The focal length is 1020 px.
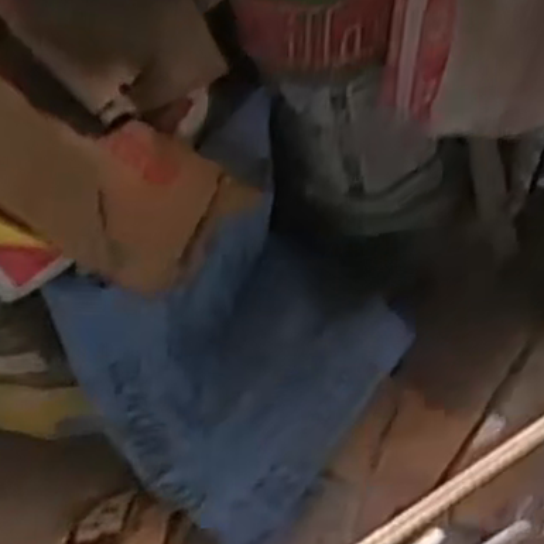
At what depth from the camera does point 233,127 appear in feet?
4.295

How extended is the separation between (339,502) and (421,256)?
1.189 feet

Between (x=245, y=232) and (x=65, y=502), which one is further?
(x=65, y=502)

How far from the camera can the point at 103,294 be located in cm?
126.7

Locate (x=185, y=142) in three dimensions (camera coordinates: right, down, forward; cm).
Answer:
(-10.3, -15.7, 123.8)

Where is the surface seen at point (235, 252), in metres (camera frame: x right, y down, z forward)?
(-0.045, -0.025, 1.278)

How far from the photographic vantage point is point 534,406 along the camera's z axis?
1464mm

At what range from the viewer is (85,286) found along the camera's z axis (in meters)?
1.262

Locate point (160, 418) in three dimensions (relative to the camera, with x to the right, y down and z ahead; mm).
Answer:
(-140, 186, 1340)

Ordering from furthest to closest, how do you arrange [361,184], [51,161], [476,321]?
[476,321] > [361,184] > [51,161]

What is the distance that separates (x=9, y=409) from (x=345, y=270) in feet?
1.652

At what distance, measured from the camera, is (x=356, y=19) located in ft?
3.855

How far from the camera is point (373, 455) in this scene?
4.747ft

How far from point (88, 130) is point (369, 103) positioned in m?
0.342

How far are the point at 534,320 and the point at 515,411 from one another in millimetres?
149

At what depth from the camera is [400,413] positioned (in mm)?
1453

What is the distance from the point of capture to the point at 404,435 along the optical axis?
1455mm

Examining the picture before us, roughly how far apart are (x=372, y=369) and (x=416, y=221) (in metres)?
0.219

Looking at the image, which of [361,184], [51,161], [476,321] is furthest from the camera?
[476,321]

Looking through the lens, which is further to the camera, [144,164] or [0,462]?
[0,462]

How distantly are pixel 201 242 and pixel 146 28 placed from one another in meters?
0.265

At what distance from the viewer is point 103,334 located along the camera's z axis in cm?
129.5
